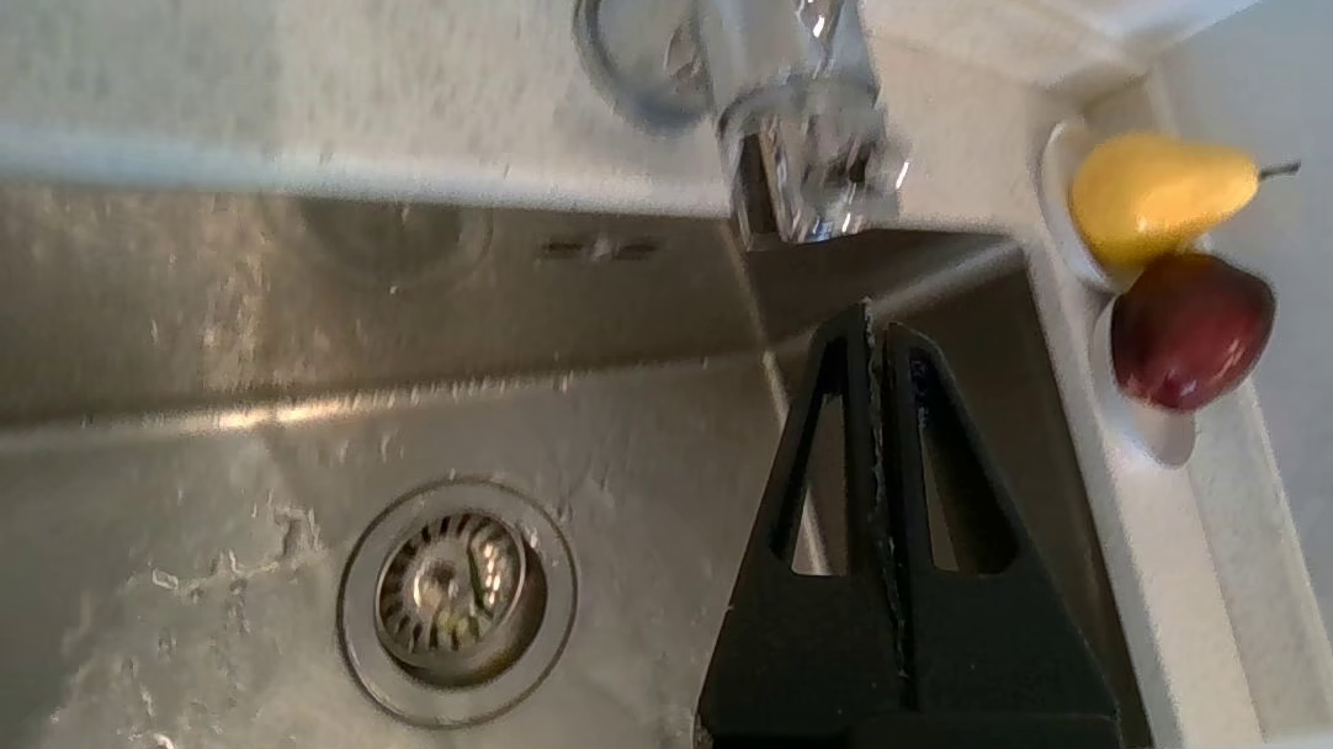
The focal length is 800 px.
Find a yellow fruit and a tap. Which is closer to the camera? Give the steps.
Yellow fruit: pixel (1163, 185), depth ≈ 42.1 cm
Tap: pixel (720, 28), depth ≈ 21.2 cm
Comparison: 21.2 < 42.1
Closer: tap
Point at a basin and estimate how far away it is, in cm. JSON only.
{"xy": [298, 367], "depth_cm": 32.4}
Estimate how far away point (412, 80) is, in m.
0.205
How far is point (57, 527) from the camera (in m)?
0.299
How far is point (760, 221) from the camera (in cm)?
21.1
